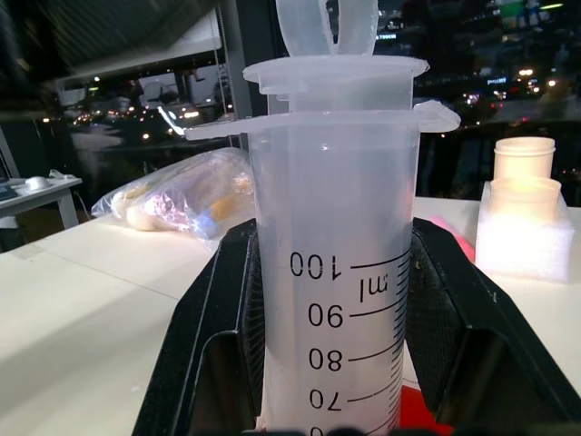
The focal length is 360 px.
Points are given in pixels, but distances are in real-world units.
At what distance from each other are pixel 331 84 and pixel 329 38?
0.041 feet

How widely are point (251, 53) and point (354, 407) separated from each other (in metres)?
0.820

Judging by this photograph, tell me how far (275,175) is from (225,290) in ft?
0.078

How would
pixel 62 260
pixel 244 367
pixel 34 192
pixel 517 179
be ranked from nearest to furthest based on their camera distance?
pixel 244 367 < pixel 517 179 < pixel 62 260 < pixel 34 192

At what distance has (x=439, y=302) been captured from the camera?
6.5 centimetres

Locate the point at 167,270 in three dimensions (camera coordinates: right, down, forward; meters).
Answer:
(-0.147, 0.064, 0.455)

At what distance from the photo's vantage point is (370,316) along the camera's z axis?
0.073 metres

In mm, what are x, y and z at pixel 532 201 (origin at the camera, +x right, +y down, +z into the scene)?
(236, -18, 336)

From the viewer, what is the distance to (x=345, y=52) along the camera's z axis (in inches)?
2.95

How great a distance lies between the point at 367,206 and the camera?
0.220 ft

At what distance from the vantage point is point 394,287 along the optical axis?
74mm

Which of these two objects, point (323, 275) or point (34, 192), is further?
point (34, 192)

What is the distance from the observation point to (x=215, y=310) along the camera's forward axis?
0.063m

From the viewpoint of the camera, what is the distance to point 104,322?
359 mm

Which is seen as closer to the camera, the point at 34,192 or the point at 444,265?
the point at 444,265

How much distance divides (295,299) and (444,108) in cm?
4.9

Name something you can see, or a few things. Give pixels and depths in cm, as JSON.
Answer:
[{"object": "syringe", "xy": [336, 272], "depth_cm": 7.0}]

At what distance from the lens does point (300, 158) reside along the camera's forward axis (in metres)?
0.066
